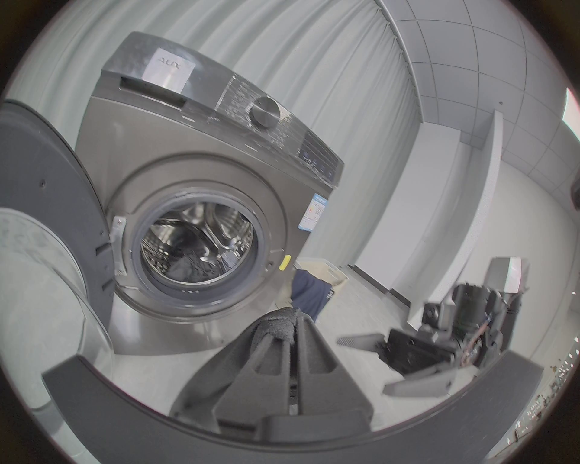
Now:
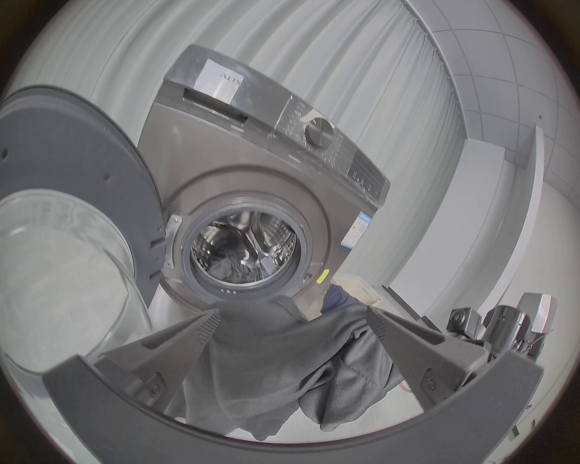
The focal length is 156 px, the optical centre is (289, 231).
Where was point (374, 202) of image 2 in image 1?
[329, 183]
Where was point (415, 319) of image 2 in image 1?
[384, 293]
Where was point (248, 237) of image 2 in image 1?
[205, 232]
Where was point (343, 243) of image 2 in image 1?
[300, 226]
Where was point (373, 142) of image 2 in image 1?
[329, 126]
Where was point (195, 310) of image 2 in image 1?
[159, 317]
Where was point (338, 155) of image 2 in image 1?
[287, 136]
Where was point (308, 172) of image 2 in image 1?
[256, 155]
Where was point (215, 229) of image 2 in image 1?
[170, 228]
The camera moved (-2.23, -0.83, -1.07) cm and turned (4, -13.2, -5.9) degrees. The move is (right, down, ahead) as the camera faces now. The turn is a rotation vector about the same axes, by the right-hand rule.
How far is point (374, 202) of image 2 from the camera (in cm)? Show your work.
Same point in image 1: (329, 183)
Lens distortion: too large to triangulate
Estimated depth ≈ 40.5 cm
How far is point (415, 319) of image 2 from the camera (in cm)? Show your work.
Same point in image 1: (384, 293)
Lens distortion: too large to triangulate
Estimated depth ≈ 164.6 cm
